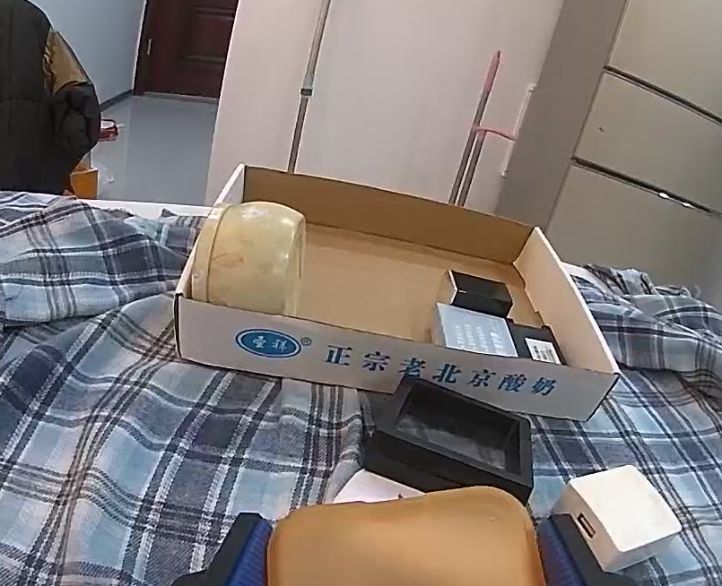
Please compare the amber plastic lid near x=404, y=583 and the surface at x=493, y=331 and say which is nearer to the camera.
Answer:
the amber plastic lid near x=404, y=583
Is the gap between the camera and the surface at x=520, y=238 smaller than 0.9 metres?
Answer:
yes
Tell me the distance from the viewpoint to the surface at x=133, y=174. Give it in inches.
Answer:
~97.7 inches
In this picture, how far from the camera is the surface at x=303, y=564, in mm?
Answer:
~97 millimetres
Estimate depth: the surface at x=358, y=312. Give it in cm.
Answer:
~33.7 centimetres
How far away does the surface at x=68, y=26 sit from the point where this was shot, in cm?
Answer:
~258.6 centimetres
